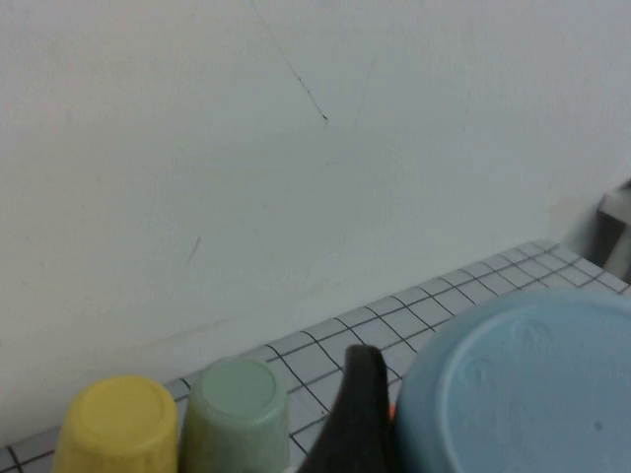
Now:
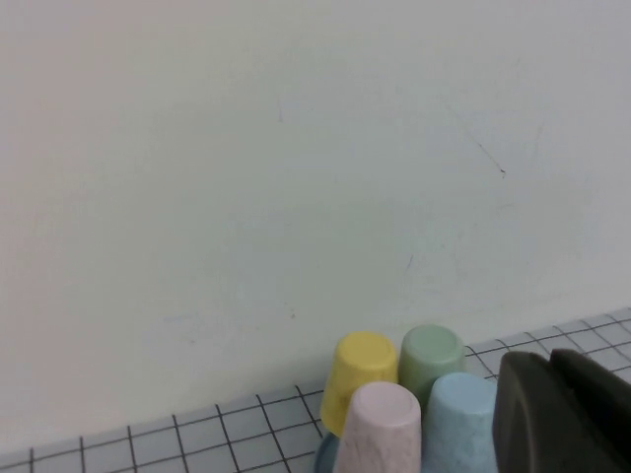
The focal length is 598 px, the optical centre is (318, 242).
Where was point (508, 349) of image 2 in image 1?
[318, 345]
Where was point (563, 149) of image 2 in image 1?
[394, 94]
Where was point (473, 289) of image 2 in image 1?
[280, 274]
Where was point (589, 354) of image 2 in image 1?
[406, 342]
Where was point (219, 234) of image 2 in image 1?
out of view
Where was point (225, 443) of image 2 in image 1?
out of view
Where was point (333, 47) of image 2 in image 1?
out of view
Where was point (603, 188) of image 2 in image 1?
[430, 146]
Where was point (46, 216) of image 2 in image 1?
out of view
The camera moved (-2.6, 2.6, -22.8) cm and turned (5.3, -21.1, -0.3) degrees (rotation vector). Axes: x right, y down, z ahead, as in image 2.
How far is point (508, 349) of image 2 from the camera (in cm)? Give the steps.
Match in image 1: (318, 345)
Lens distortion: small
Corrected for the turn = (318, 345) rotated by (-5.3, 21.1, 0.3) degrees = (551, 414)
Parallax in y = 414 − 349 = 65 px
Pixels from centre = 414 − 242 = 172 px
Depth = (focal length × move down − pixels from centre × move ahead) ÷ parallax = (598 × 2.6 − 172 × (-22.8)) ÷ 65 = (1554.8 − (-3921.6)) ÷ 65 = 5476.4 ÷ 65 = 84.3 cm
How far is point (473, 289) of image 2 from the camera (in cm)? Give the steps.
Match in image 1: (280, 274)
Lens distortion: small
Corrected for the turn = (280, 274) rotated by (-5.3, 21.1, 0.3) degrees = (507, 334)
Parallax in y = 334 − 289 = 45 px
Pixels from centre = 334 − 242 = 92 px
Depth = (focal length × move down − pixels from centre × move ahead) ÷ parallax = (598 × 2.6 − 92 × (-22.8)) ÷ 45 = (1554.8 − (-2097.6)) ÷ 45 = 3652.4 ÷ 45 = 81.2 cm
